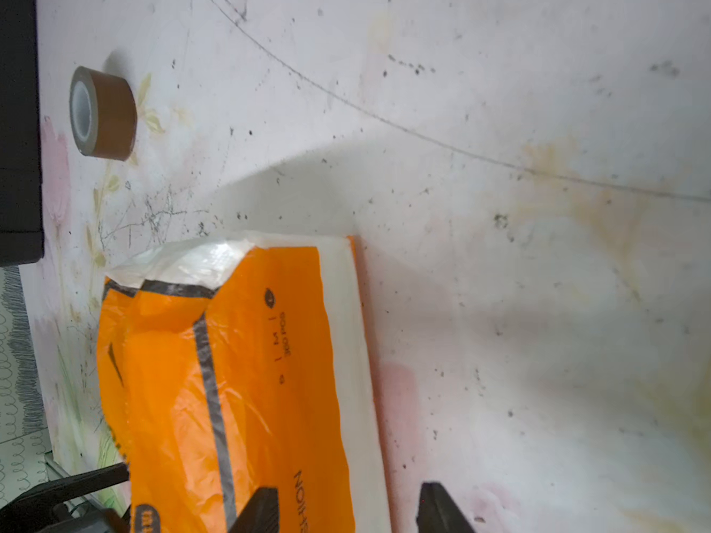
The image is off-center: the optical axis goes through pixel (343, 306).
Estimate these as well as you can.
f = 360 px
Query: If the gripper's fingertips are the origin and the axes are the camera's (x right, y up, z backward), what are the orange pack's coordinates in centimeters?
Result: (-3.4, 3.7, -1.2)
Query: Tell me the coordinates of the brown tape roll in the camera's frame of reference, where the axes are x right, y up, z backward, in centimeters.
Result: (-16.7, 13.2, -24.6)
